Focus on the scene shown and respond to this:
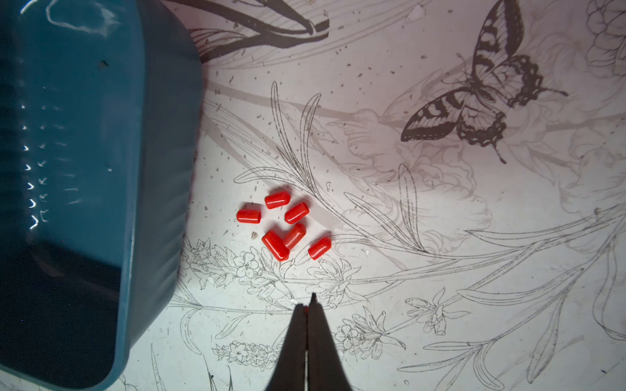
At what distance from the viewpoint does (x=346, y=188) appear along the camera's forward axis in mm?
157

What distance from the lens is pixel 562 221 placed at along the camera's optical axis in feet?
0.47

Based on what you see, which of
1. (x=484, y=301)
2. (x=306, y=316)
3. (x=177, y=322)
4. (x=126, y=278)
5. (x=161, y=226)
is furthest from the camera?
(x=177, y=322)

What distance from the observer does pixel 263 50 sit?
14.4cm

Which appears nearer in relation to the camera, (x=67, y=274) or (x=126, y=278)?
(x=126, y=278)

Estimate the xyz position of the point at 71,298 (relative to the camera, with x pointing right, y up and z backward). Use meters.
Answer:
(-0.215, -0.092, -0.200)

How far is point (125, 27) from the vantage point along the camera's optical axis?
0.15 meters

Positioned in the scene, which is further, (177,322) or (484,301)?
(177,322)

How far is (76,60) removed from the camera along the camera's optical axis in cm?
15.8

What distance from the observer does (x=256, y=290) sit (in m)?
0.18

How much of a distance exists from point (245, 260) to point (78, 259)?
0.16m

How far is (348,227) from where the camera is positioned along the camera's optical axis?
0.16 metres

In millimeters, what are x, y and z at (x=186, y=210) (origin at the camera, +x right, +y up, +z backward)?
(-94, -14, -172)

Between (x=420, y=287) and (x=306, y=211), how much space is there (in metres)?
0.10

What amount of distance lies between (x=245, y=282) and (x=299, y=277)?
0.05 metres

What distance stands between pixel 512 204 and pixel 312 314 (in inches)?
5.92

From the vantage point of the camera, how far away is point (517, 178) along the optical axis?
5.56 inches

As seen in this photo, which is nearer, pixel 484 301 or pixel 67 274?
pixel 484 301

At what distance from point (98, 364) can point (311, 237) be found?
173 mm

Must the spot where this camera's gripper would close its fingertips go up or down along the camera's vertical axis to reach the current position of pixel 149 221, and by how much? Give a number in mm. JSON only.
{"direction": "up", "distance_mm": 35}

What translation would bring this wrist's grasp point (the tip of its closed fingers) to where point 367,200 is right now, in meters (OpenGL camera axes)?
(0.042, 0.044, -0.062)

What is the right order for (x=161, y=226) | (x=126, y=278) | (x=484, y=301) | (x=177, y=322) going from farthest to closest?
(x=177, y=322)
(x=484, y=301)
(x=161, y=226)
(x=126, y=278)

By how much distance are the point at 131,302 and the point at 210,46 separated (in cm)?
15.3

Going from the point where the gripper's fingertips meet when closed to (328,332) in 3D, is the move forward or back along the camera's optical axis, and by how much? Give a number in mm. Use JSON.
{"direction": "back", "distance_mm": 19}

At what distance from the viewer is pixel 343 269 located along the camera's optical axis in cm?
17.1

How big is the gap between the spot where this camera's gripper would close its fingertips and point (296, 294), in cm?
9.1

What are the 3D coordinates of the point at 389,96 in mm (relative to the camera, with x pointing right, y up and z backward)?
(52, 56, -140)
